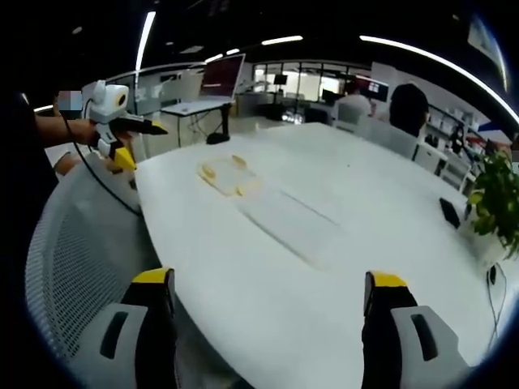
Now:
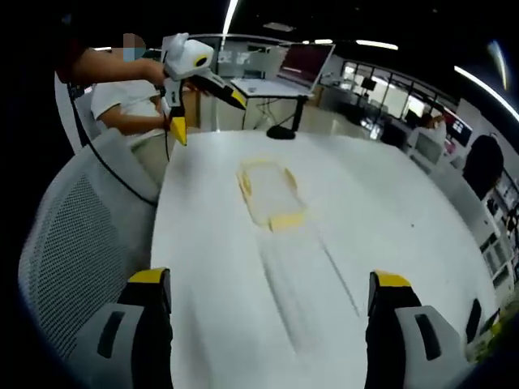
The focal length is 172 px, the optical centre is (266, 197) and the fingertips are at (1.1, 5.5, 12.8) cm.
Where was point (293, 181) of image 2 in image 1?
[242, 161]
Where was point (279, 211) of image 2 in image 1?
[240, 183]
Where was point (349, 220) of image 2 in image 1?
[296, 174]
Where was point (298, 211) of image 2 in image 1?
[254, 179]
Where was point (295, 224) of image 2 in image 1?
[256, 187]
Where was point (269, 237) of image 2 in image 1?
[241, 200]
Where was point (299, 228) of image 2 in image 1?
[260, 188]
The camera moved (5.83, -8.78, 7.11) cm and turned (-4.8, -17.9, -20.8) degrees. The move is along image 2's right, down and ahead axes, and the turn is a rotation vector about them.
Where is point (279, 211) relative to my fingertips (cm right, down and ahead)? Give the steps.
In image 1: (240, 183)
Lens distortion: small
Corrected for the turn = (240, 183) rotated by (4.8, 17.9, 20.8) degrees = (303, 170)
Shift in y = 170 - 211 = -41 px
Pixels from centre = 170 - 197 = -27 px
Depth = (focal length * move down - pixels from centre * move ahead) / shift = (172 * (-8.78) - (-27) * 7.11) / (-41) = (-1510.16 - (-191.97)) / (-41) = -1318.19 / (-41) = 32.2 cm
Right of the camera ~ 2.4 cm
Down from the camera ~ 2.8 cm
Offset = (right, down, depth) - fingertips = (2.4, 2.8, 32.2) - (1.1, 5.5, 12.8) = (1.3, -2.7, 19.4) cm
Would the fingertips close on that exact spot? no
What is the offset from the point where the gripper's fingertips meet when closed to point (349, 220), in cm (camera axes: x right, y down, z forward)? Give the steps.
In image 1: (296, 174)
Lens distortion: too large to triangulate
Depth ~ 32.2 cm
Right of the camera ~ 17.1 cm
Down from the camera ~ 4.8 cm
Offset = (right, down, depth) - fingertips = (17.1, 4.8, 32.2) - (1.1, 5.5, 12.8) = (16.0, -0.7, 19.4) cm
Would the fingertips close on that exact spot? no
